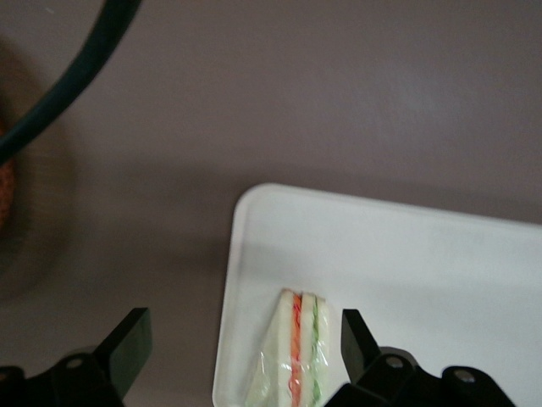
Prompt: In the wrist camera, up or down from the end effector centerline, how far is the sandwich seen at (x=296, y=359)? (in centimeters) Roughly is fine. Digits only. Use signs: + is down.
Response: +10

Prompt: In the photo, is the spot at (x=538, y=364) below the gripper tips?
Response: yes

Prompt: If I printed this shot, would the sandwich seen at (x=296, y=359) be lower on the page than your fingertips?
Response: yes

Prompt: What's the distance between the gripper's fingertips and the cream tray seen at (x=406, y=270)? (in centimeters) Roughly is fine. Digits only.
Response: 21

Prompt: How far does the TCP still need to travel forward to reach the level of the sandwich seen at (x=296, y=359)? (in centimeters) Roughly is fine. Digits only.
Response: 11

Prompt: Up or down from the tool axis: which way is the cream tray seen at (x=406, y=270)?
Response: down

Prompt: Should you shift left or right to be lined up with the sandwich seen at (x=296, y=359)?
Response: right

